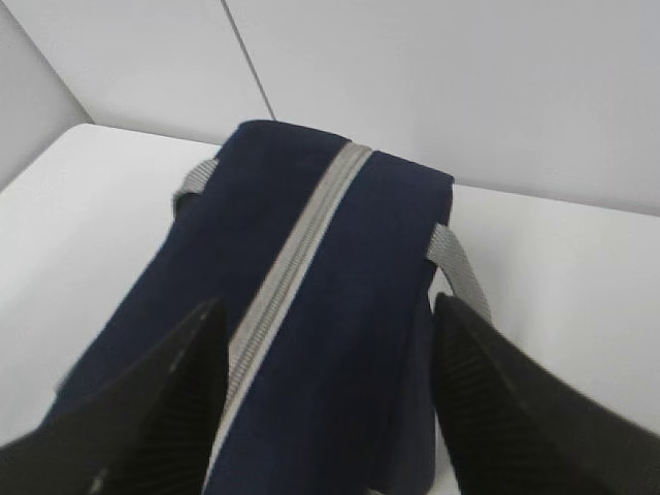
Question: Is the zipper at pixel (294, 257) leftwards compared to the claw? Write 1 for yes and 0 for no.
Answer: 1

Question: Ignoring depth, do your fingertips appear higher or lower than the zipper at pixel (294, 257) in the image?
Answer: lower

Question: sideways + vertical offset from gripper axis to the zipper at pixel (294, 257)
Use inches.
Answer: left: 0.5 inches and down: 1.2 inches

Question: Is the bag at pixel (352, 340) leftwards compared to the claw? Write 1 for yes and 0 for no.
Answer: 0

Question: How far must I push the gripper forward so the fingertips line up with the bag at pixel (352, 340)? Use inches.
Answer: approximately 2.4 inches

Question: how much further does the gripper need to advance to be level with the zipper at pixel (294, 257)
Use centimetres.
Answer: approximately 9.6 centimetres

